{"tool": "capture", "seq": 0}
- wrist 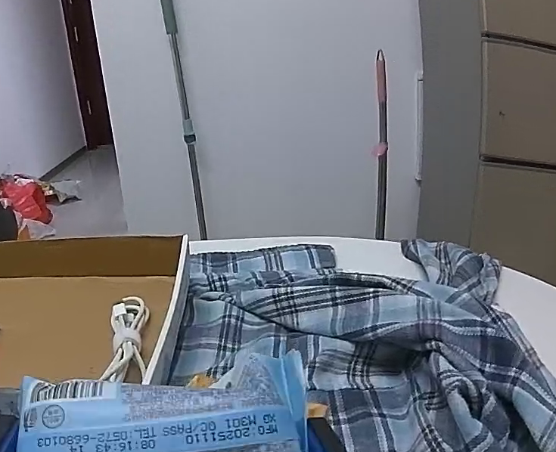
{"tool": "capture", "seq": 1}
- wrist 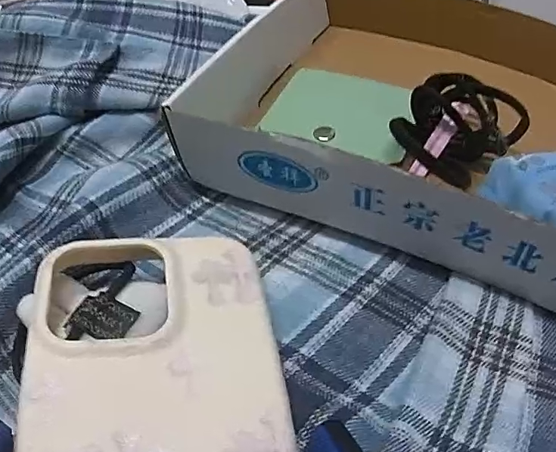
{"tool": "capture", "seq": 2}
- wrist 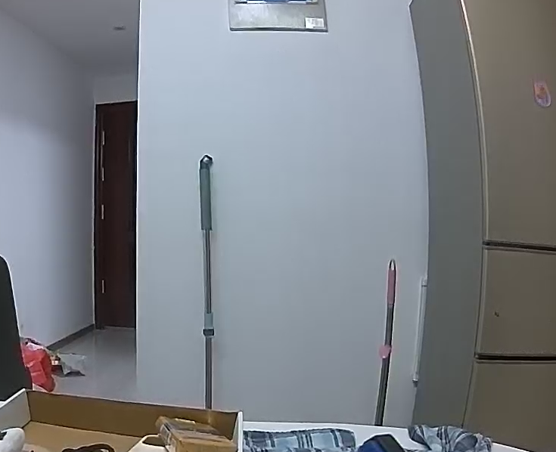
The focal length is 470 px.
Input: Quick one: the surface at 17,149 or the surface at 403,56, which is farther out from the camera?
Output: surface at 17,149
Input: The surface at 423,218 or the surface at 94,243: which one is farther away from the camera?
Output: surface at 94,243
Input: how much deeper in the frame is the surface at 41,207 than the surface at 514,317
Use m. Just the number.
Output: 2.17
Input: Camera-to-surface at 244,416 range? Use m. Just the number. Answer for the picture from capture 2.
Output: 1.44
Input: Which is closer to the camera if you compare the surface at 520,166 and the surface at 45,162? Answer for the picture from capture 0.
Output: surface at 520,166
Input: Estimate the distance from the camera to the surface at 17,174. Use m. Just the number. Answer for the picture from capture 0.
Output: 2.86
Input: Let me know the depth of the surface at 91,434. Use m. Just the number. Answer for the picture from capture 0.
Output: 0.09
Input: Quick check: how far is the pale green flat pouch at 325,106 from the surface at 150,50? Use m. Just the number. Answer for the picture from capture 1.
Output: 0.10
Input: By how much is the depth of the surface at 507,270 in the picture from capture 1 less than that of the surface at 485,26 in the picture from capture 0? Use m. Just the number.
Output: 0.65
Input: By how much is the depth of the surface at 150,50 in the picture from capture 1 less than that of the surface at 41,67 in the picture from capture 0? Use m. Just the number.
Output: 2.95
